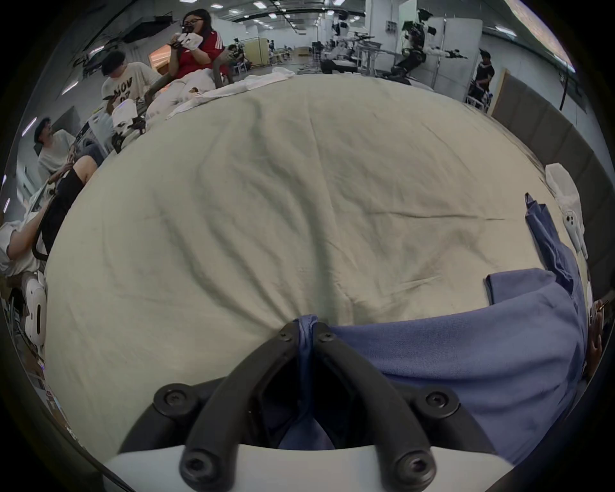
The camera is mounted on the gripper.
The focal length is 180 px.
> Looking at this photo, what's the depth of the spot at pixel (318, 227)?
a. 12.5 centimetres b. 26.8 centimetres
a.
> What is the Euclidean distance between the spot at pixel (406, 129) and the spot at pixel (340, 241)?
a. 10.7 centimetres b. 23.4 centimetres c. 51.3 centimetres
b.
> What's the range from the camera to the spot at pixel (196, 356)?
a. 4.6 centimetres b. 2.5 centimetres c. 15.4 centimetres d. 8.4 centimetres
d.
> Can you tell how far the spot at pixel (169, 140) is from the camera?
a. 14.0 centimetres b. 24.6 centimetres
b.
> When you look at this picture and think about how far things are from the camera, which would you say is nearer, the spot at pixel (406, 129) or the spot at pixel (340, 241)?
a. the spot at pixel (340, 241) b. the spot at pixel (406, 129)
a.
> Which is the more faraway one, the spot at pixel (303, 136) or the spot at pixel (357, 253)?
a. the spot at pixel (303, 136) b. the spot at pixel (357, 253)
a.
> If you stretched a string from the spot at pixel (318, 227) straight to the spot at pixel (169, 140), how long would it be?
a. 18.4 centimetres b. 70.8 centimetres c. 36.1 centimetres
c.
